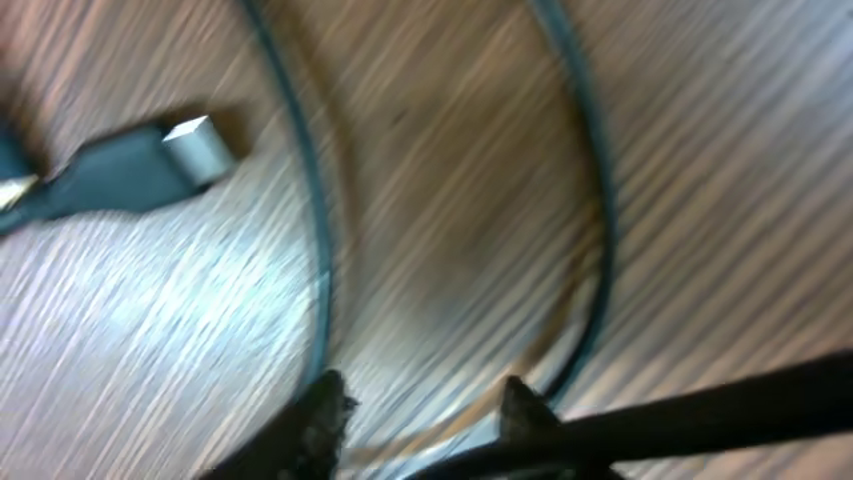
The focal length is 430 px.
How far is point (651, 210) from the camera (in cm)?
11.9
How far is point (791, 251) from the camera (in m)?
0.124
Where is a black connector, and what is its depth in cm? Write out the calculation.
Position in the image: (149, 167)
Endpoints: (100, 142), (121, 211)
Size in pixels = √((121 - 100)² + (211 - 142)²) = 72 px
True size ≈ 1.8 cm
Depth = focal length × true size / size in pixels = 430 × 1.8 / 72 = 10.8 cm
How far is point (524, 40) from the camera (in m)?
0.107
